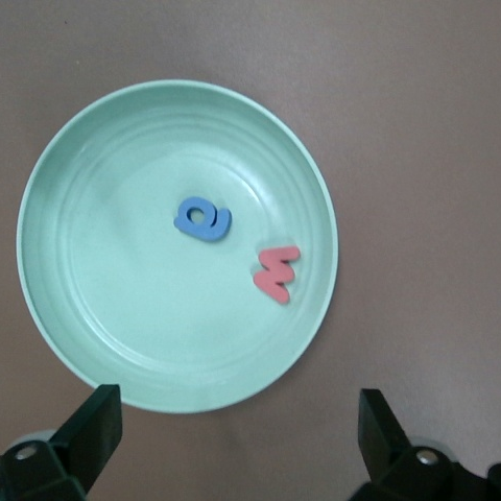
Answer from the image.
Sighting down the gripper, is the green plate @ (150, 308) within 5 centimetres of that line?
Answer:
no
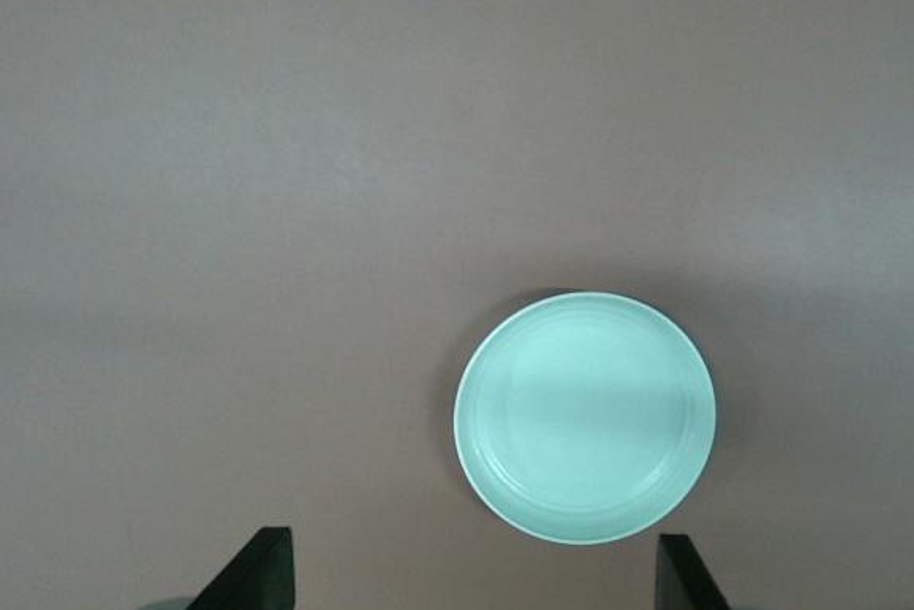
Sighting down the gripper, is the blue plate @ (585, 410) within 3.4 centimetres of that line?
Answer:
no
